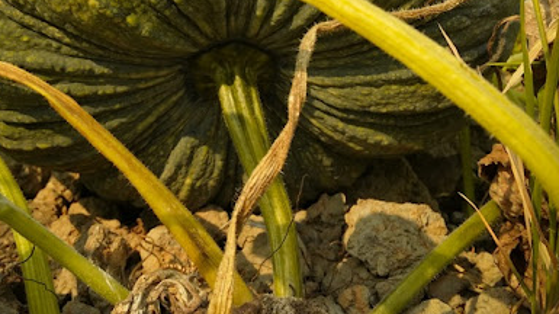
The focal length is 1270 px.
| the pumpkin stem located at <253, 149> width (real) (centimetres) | 1.3 |
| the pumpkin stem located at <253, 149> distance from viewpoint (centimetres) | 54.7 |
